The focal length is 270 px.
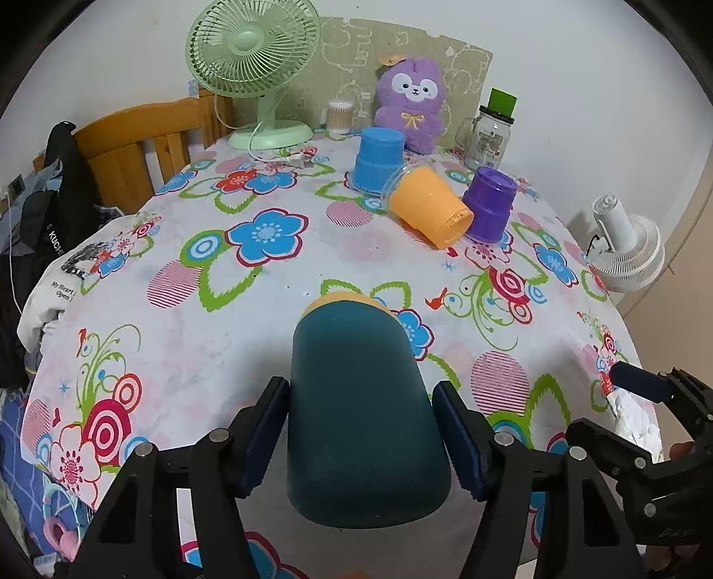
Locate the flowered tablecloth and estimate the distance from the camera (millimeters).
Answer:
[250,285], 216 millimeters

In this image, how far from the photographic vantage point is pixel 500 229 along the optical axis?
0.282 meters

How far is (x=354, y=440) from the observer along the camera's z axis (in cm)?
8.2

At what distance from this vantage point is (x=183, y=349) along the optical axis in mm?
171

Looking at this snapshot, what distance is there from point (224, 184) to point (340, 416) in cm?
36.6

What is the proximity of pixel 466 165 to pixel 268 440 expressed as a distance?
56.8 centimetres

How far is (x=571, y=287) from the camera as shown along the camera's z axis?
0.922 ft

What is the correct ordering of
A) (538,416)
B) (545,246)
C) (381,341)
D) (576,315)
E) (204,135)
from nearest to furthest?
1. (381,341)
2. (538,416)
3. (576,315)
4. (545,246)
5. (204,135)

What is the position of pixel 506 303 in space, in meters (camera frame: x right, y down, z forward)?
(0.145, -0.007, 0.242)

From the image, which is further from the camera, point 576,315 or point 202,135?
point 202,135

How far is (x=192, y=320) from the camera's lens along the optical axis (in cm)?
18.8

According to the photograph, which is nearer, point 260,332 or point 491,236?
point 260,332

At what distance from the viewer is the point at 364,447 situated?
0.262 feet

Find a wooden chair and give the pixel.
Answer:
(143,147)

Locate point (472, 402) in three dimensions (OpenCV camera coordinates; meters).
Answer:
(0.080, 0.065, 0.176)

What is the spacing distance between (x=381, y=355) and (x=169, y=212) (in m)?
0.332

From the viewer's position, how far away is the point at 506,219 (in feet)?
0.909

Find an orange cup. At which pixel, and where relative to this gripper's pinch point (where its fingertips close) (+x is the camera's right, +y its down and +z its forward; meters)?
(428, 209), offset (0.068, -0.133, 0.118)

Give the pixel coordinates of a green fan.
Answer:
(254, 67)

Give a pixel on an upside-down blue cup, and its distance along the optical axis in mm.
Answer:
[379, 158], 289 mm

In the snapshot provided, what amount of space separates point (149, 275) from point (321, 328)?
0.210 m

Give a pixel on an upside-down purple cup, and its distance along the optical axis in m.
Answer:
(490, 203), 0.261 m

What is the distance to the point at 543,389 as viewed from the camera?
18.7cm
